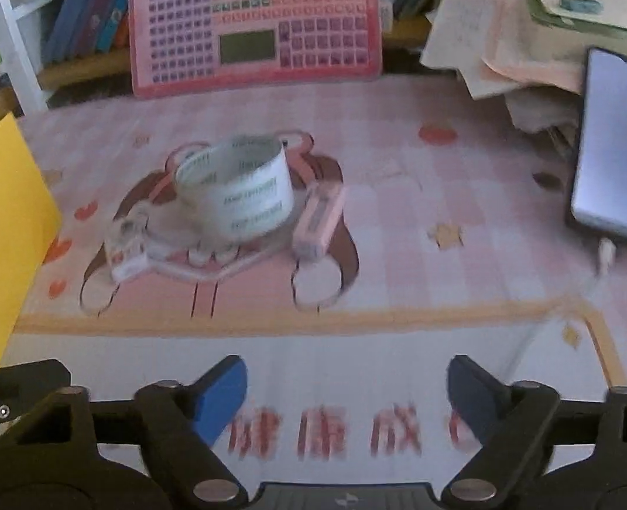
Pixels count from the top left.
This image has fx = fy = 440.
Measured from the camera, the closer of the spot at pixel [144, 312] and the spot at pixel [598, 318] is the spot at pixel [598, 318].
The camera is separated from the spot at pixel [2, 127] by 26.4 cm.
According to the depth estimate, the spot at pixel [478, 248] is 28.7 cm from the camera.
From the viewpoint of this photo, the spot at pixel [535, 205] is 31.2 cm away.
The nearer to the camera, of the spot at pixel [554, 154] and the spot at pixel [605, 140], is the spot at pixel [605, 140].
